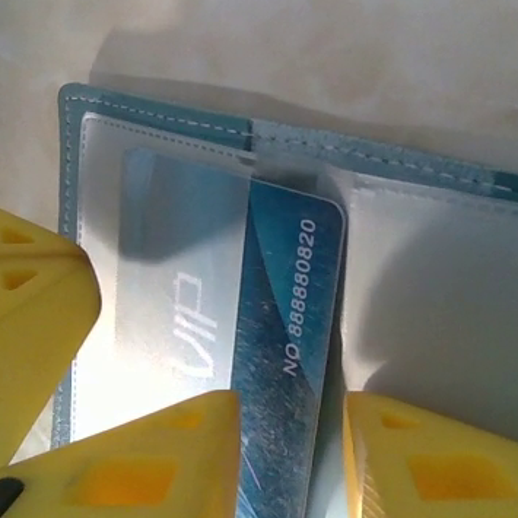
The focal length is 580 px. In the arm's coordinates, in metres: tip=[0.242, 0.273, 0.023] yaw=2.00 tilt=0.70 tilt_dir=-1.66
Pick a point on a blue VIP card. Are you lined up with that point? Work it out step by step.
Blue VIP card: at (289, 272)
Spot straight below the gripper: (328, 396)
Offset right in the picture ≈ -0.008 m
Offset up in the picture ≈ 0.021 m
Picture right, in the arm's axes = (cos(yaw), sin(yaw)) = (cos(2.00), sin(2.00)) = (-0.416, 0.909)
Picture up, in the arm's axes = (-sin(yaw), cos(yaw)) = (-0.909, -0.416)
Move = offset right × picture right + offset up × picture up = -0.008 × (-0.416, 0.909) + 0.021 × (-0.909, -0.416) = (-0.016, -0.016) m
Goal = tip + move = (0.242, 0.273) + (-0.016, -0.016) = (0.226, 0.257) m
Distance to move = √((-0.016)² + (-0.016)²) = 0.023 m
Lined up (within 0.02 m)? 0.023 ≥ 0.02, so no
